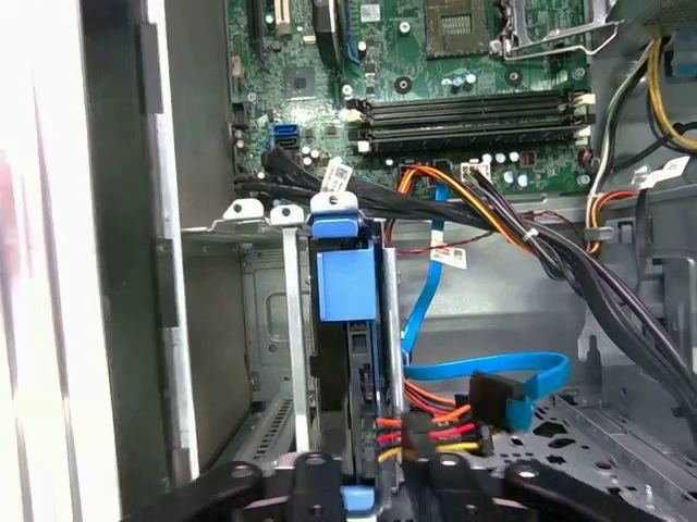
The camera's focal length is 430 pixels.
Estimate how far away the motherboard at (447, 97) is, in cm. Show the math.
Actual size: about 23.9 cm
Opposite edges: (231, 97), (591, 97)
Apparent size = 591 - 231 = 360 px
Distance from the camera = focal length * actual size / apparent size = 430 * 23.9 / 360 = 28.5 cm
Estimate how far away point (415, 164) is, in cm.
27.1
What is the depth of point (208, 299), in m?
0.240
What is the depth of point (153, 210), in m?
0.151
